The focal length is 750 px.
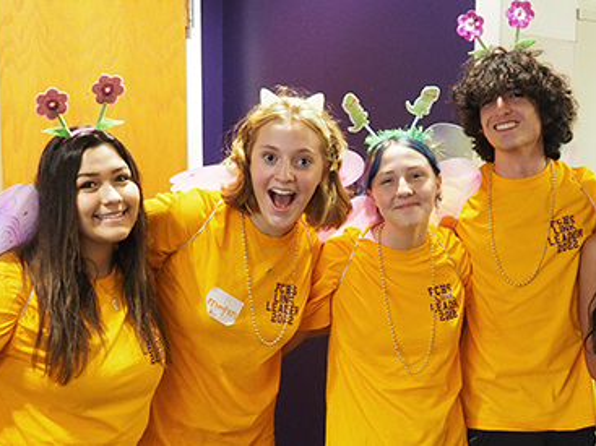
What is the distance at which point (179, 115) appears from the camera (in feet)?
11.1

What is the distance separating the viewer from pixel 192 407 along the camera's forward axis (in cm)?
205

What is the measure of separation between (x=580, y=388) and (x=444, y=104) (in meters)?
1.05

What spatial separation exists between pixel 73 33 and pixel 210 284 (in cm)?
155

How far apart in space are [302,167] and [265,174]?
0.31ft

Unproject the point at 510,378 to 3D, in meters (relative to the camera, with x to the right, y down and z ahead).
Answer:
(0.58, 0.43, 1.98)

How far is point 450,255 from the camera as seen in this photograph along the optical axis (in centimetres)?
203

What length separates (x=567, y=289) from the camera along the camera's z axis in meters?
1.98

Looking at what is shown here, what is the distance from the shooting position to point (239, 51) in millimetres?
3476

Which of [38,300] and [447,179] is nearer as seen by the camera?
[38,300]

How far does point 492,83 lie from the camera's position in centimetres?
201

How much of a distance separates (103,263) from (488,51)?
3.91ft

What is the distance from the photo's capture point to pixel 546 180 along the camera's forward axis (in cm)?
203

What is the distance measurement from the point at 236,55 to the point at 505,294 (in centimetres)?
197

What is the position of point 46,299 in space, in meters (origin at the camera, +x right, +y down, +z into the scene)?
(-0.55, 0.17, 1.79)

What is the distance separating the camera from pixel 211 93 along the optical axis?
3.55 m

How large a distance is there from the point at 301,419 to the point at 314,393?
0.16 meters

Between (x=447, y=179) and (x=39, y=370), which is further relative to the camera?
(x=447, y=179)

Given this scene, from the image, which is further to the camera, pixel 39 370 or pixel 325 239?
pixel 325 239

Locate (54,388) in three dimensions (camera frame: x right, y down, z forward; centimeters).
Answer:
(-53, 37, 179)

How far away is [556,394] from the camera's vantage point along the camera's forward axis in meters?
1.96
